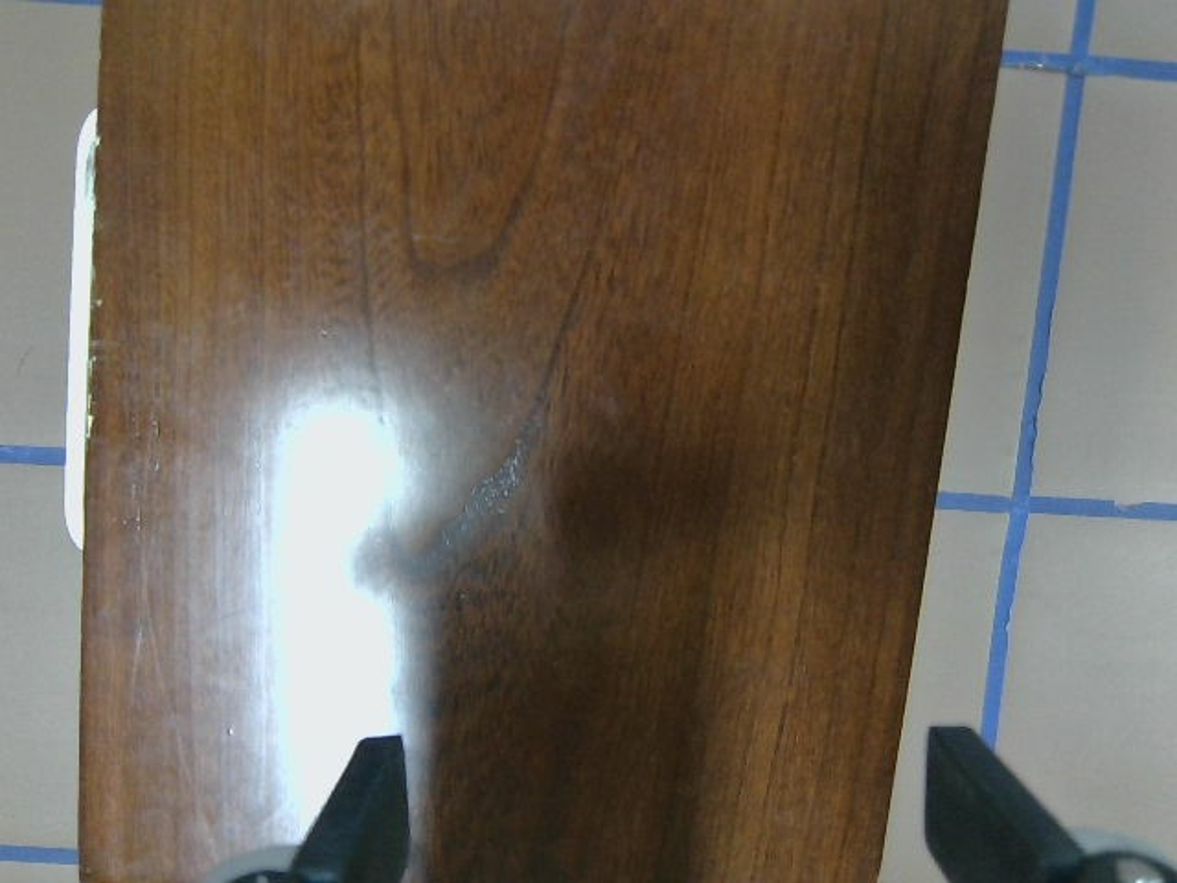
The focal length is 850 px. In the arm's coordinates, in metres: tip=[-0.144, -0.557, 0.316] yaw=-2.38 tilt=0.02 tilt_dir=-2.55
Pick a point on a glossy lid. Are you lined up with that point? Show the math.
Glossy lid: pixel (554, 424)
Going straight down, the gripper lands at: (628, 595)
Offset right in the image ≈ -0.022 m
Offset up in the image ≈ 0.053 m
Image right, in the arm's axes = (cos(yaw), sin(yaw)) = (cos(-2.38), sin(-2.38)) = (-0.724, -0.690)
Image up, in the arm's axes = (-sin(yaw), cos(yaw)) = (0.690, -0.724)
Move = offset right * image right + offset up * image up = -0.022 * (-0.724, -0.690) + 0.053 * (0.690, -0.724) = (0.052, -0.023) m
New position = tip + move = (-0.144, -0.557) + (0.052, -0.023) = (-0.092, -0.580) m
Distance to move = sqrt(0.052^2 + (-0.023)^2) = 0.057 m
Lined up (within 0.02 m)? 0.057 >= 0.02, so no
